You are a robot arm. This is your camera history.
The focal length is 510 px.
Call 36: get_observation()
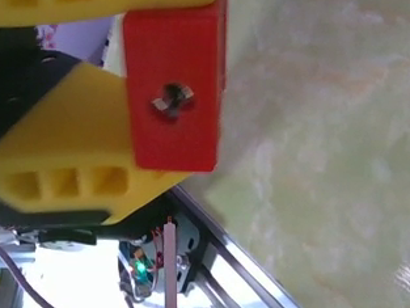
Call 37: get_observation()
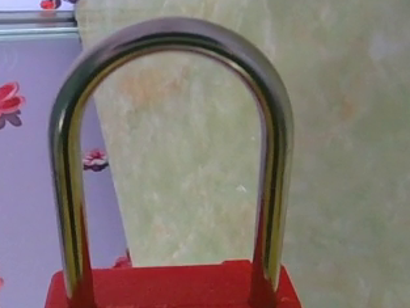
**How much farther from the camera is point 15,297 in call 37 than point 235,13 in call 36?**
23.8 cm.

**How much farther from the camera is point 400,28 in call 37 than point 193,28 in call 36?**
17.0 cm.

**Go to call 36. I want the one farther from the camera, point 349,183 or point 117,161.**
Point 349,183.

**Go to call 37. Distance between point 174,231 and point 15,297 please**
Approx. 29.7 cm.

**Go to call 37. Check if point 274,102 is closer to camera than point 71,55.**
Yes.

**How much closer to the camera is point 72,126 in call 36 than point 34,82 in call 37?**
64.6 cm.

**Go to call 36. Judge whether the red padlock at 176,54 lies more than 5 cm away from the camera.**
Yes.

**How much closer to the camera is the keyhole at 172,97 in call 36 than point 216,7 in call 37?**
30.4 cm.

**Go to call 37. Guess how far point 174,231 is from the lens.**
Approx. 54.4 cm.

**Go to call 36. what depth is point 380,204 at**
Approx. 31.3 cm.

